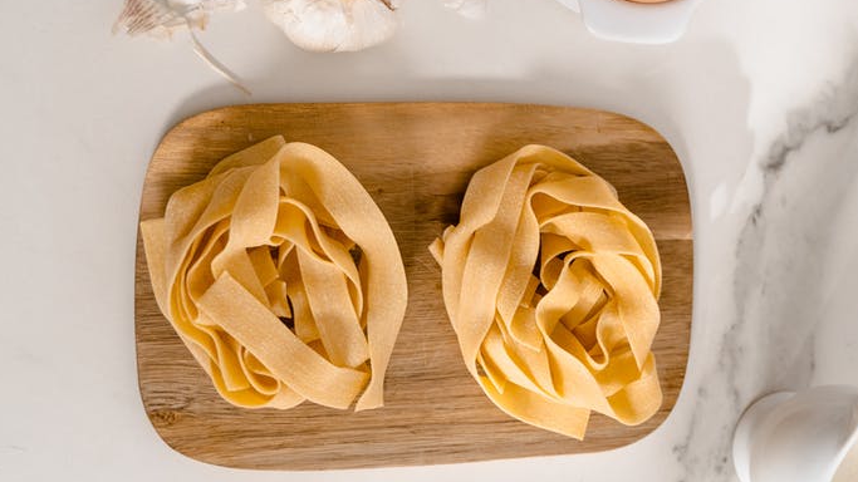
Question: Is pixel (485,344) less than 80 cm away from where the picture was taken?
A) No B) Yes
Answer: B)

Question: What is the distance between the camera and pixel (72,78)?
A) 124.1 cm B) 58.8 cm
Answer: B)

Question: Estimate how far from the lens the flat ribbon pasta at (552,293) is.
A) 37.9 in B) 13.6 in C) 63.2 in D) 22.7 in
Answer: D)

